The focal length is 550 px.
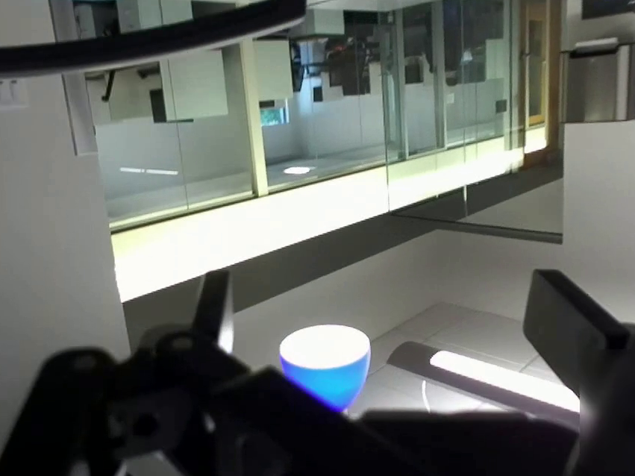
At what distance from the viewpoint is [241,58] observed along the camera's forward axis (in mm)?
4972

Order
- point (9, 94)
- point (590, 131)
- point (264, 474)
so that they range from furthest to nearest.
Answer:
point (590, 131), point (9, 94), point (264, 474)

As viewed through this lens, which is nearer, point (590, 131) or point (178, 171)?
point (590, 131)

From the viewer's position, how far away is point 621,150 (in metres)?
3.174

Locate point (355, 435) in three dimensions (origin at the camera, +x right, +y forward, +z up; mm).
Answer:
(5, 83, -29)

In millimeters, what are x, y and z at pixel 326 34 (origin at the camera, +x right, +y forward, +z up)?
(78, 5138, 1913)

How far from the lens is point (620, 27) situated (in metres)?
3.044

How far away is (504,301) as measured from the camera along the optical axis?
3925 millimetres

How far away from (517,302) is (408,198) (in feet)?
4.167

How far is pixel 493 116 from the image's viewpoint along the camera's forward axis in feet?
17.008

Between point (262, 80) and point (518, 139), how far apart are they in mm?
2434

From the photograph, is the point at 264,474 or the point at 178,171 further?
the point at 178,171

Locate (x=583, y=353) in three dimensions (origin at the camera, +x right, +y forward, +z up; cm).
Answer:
(6.4, 13.8, -2.8)

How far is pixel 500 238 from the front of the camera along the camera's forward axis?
3.855 m

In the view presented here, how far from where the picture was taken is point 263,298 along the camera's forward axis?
2971 mm

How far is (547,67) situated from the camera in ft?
16.651

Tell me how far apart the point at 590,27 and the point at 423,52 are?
2.093 metres

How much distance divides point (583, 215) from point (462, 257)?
0.901 metres

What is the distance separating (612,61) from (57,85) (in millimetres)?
2754

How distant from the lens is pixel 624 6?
2.937 m

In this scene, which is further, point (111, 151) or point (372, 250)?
point (111, 151)

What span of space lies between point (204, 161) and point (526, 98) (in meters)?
2.996

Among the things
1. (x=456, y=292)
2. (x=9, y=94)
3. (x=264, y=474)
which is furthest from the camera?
(x=456, y=292)
